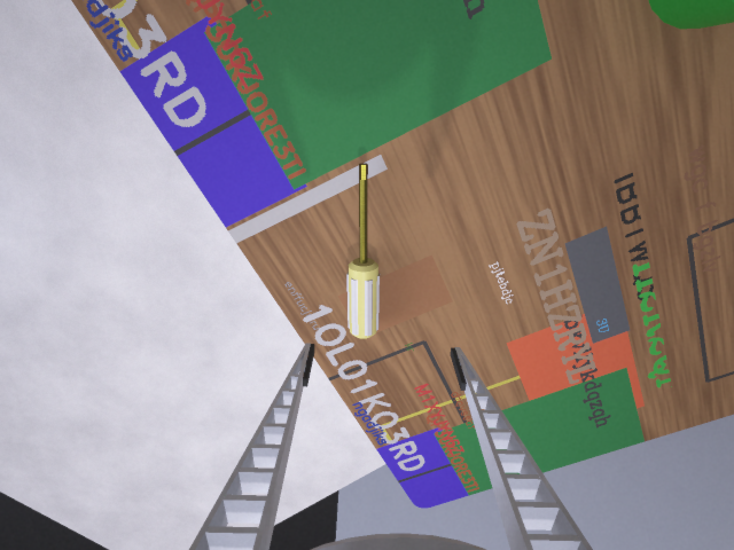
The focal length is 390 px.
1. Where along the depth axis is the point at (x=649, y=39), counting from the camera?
Roughly 23.4 cm.
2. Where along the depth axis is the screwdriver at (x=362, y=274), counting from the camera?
Roughly 27.6 cm.
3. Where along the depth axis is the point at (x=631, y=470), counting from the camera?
Roughly 52.8 cm.
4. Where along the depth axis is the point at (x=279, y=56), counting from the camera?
Roughly 23.7 cm.
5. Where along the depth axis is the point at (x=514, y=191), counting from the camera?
Roughly 27.4 cm.
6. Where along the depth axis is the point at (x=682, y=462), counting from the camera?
Roughly 49.8 cm.
